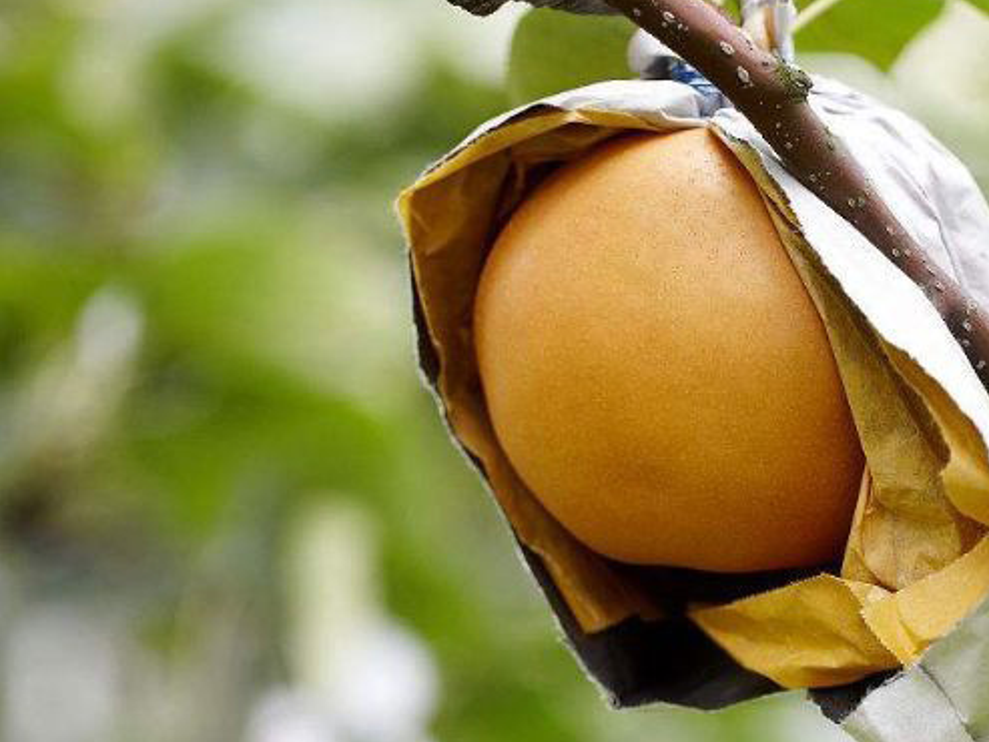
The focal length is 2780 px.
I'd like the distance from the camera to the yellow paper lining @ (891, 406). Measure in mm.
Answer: Looking through the camera, the yellow paper lining @ (891, 406) is about 565 millimeters away.
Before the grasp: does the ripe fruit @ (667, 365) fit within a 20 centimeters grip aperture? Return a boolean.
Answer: True
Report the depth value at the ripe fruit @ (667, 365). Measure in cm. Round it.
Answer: Relative to the camera, the ripe fruit @ (667, 365) sits at a depth of 57 centimeters.
